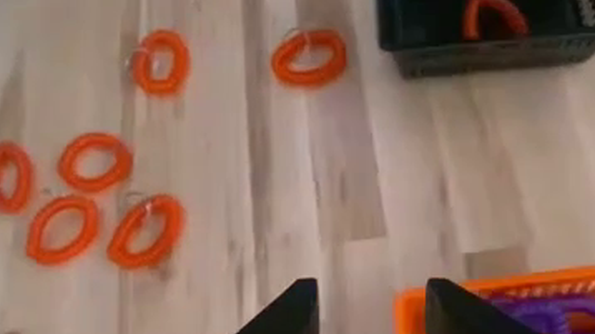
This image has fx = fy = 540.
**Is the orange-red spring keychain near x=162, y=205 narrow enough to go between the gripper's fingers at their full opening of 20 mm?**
Nope

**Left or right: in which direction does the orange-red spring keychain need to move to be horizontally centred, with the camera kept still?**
Right

